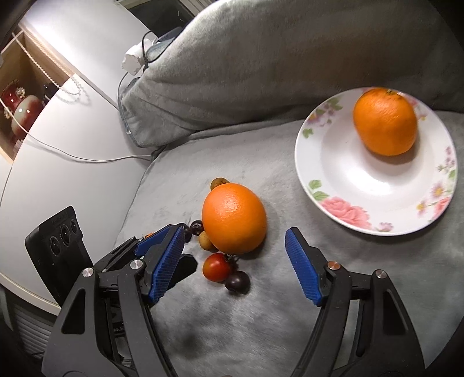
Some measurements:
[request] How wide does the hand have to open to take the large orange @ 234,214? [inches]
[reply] 2.3
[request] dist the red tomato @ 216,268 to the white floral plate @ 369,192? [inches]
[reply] 6.5
